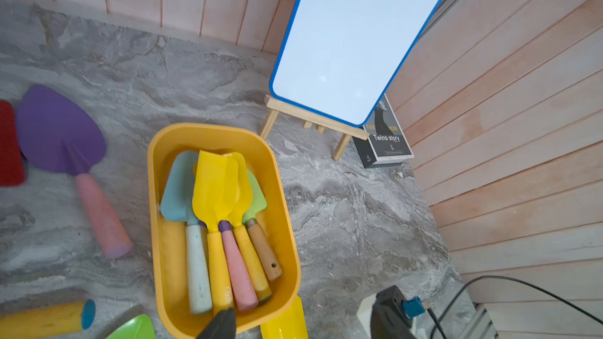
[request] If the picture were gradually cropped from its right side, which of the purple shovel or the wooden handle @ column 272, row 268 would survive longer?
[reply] The purple shovel.
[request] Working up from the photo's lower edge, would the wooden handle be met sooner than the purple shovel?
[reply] Yes.
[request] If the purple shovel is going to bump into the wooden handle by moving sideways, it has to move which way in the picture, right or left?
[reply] Right.
